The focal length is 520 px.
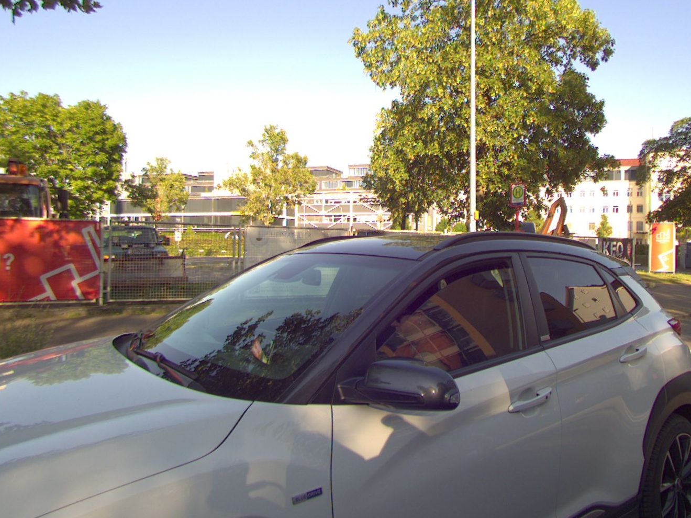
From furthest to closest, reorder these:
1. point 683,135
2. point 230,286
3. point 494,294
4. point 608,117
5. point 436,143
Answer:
point 683,135 > point 436,143 > point 608,117 > point 494,294 > point 230,286

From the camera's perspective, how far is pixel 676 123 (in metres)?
38.5

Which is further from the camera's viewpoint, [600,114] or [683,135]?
[683,135]

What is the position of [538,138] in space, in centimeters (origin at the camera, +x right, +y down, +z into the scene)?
(680, -406, 1797)

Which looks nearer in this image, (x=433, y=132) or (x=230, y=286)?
(x=230, y=286)

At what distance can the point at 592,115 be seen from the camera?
49.4 feet

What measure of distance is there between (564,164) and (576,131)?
244 cm

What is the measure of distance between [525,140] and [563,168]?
5.27 ft

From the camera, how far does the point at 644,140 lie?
3942cm

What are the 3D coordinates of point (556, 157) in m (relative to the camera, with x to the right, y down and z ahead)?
(7.24, -3.33, 17.58)

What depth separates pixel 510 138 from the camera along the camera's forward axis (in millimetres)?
15820

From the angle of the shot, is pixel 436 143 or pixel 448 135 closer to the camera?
pixel 448 135

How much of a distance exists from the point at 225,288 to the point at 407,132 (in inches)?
587

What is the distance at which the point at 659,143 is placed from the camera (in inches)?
1511

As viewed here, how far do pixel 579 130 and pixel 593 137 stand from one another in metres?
2.16

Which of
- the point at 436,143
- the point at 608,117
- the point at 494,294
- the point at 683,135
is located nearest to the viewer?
the point at 494,294

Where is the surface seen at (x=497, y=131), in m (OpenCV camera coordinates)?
(4.71, -3.79, 15.81)

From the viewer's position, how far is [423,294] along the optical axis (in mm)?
3699

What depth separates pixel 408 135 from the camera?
52.2ft

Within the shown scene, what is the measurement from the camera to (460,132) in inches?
658

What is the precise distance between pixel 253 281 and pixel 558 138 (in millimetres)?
15287

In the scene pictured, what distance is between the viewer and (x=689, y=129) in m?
39.9

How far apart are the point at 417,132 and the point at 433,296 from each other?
43.1 feet
